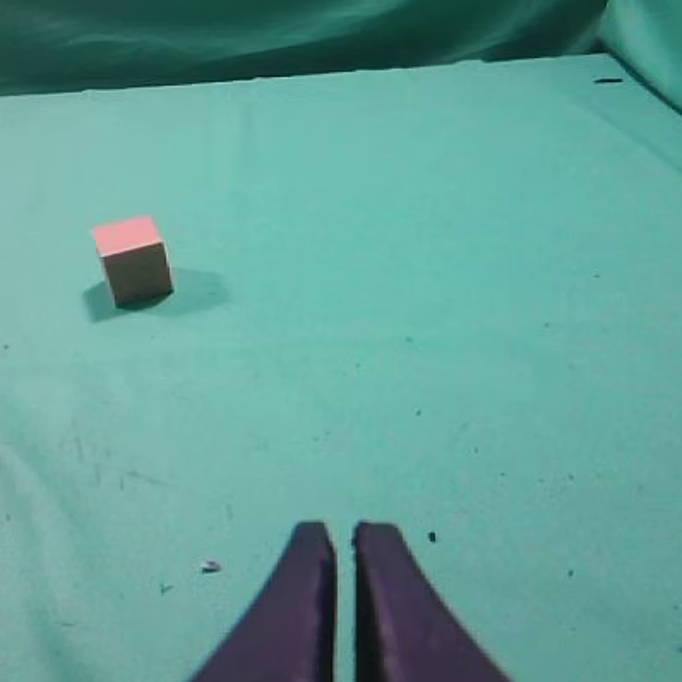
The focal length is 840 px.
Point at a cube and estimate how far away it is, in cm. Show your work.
Position in the image: (131, 247)
Edge pixels: (123, 221), (145, 301)
Size in the image = sqrt((145 - 123)^2 + (301 - 221)^2) = 83 px
Physical size ≈ 3.9 cm
Depth = focal length * physical size / size in the image = 840 * 3.9 / 83 = 39.5 cm
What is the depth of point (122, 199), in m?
0.482
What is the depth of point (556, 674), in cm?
23.6
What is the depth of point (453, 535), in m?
0.276
